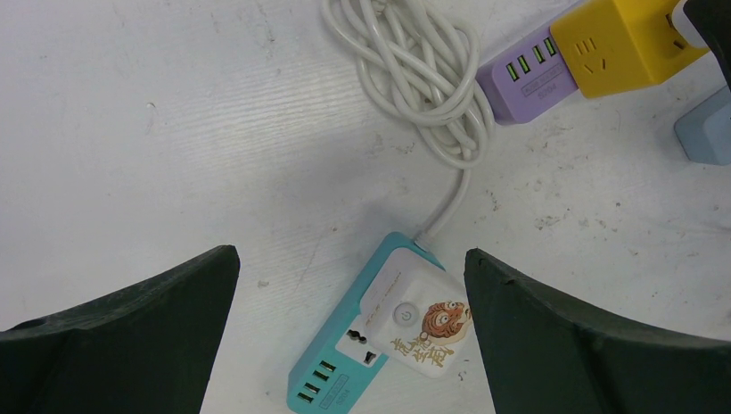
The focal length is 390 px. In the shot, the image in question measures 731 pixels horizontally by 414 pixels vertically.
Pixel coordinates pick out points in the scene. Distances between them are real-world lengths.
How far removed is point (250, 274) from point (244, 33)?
0.583ft

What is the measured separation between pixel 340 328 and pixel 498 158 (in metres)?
0.18

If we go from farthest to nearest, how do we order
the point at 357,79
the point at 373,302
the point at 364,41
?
the point at 357,79
the point at 364,41
the point at 373,302

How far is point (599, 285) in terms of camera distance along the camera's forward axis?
1.112ft

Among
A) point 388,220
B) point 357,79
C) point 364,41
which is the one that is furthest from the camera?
point 388,220

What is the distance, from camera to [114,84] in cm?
26.7

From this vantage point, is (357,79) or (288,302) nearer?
(357,79)

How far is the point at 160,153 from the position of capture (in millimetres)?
278

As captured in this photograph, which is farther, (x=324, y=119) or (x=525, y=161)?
(x=525, y=161)

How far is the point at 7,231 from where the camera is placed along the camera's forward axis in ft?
0.91

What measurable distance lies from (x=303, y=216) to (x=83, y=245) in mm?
165

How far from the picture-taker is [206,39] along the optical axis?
268mm

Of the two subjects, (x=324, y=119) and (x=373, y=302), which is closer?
(x=373, y=302)

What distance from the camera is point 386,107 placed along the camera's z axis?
0.28 m

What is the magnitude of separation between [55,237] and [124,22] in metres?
0.16

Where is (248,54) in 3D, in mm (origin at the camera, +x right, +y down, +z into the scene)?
(-83, -108, 273)

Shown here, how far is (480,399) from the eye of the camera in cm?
34.7

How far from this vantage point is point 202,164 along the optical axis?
0.28 metres

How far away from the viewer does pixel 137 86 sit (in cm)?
26.9

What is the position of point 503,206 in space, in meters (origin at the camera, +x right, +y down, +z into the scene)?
(0.113, 0.000, 0.316)

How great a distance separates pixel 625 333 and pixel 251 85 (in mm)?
269

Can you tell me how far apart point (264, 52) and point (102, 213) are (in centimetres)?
16.8

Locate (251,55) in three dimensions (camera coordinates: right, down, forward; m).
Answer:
(-0.081, -0.107, 0.274)
